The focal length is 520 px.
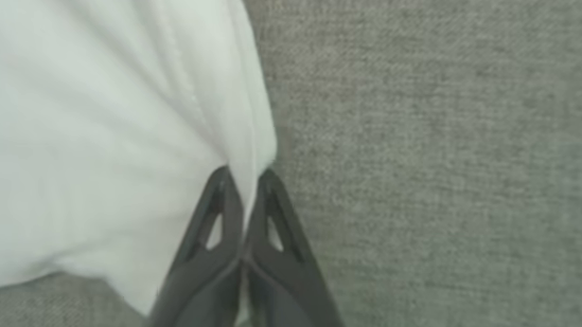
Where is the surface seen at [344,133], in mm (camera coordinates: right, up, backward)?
(10, 6, -108)

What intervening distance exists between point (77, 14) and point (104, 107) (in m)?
0.021

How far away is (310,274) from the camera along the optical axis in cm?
7.9

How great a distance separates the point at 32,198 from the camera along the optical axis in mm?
109

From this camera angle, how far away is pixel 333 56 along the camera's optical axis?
108 millimetres

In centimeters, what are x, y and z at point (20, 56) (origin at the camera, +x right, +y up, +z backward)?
(-5.9, 2.3, -10.7)

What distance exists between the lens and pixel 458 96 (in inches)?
4.15

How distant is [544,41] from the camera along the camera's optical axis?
10.4 centimetres

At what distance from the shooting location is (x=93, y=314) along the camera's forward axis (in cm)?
11.3

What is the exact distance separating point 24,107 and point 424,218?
86 millimetres

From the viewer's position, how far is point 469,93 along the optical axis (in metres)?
0.105

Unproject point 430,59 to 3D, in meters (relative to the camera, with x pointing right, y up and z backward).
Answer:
(0.027, 0.021, -0.106)

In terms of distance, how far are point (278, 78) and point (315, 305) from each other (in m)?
0.052

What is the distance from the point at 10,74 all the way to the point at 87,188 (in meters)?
0.031

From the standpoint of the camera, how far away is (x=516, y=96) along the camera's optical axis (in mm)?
104

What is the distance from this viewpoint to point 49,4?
0.106 metres

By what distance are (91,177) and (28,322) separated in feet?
0.128

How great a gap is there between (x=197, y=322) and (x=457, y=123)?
0.064m
